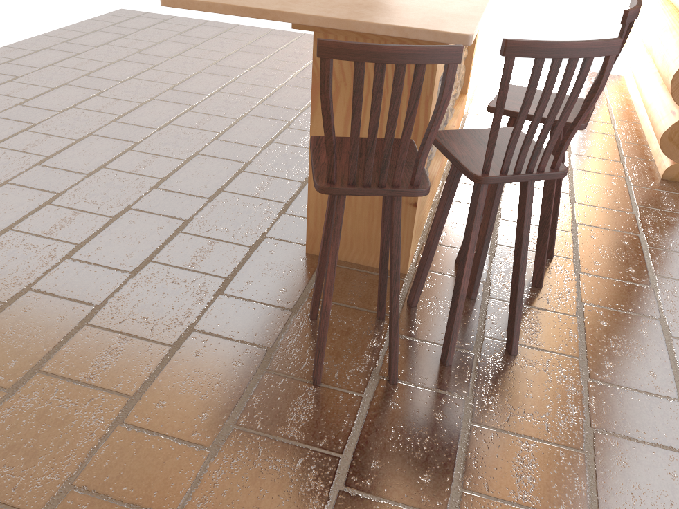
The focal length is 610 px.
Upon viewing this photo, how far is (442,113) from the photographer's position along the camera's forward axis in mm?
1810

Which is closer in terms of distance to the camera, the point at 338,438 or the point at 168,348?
the point at 338,438

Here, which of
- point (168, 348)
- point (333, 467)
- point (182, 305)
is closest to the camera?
point (333, 467)

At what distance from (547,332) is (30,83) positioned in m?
4.58

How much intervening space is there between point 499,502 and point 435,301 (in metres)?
1.07

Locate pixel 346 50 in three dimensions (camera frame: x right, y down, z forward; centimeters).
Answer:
(2, -55, 166)

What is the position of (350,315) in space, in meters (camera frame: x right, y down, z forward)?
(0.05, 0.28, 2.77)

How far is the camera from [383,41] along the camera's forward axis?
252cm

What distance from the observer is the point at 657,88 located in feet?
15.3

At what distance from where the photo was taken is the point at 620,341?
8.96ft

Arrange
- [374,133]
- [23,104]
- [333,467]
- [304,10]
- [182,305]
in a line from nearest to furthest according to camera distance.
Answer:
[374,133]
[333,467]
[304,10]
[182,305]
[23,104]

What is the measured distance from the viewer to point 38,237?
316cm

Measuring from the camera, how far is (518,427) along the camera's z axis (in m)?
2.28

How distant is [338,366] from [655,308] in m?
1.61

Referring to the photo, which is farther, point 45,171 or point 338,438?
point 45,171

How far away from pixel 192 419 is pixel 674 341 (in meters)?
2.11

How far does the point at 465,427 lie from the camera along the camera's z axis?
226 centimetres

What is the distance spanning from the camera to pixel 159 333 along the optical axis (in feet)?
8.52

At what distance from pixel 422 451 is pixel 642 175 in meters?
3.05

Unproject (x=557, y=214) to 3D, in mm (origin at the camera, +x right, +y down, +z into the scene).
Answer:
(1109, -203, 3123)

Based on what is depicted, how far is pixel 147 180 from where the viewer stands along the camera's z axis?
377 cm

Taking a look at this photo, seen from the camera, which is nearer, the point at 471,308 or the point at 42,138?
the point at 471,308

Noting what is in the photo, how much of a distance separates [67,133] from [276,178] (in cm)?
160
